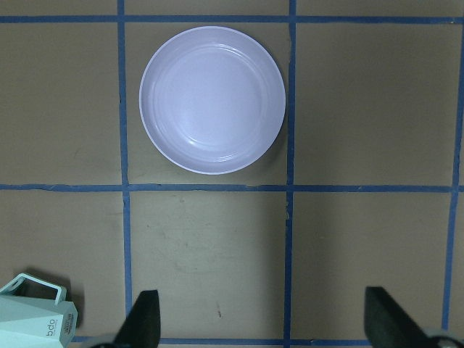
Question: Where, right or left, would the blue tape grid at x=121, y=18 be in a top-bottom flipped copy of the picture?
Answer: left

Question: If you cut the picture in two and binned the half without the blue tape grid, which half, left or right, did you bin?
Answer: right

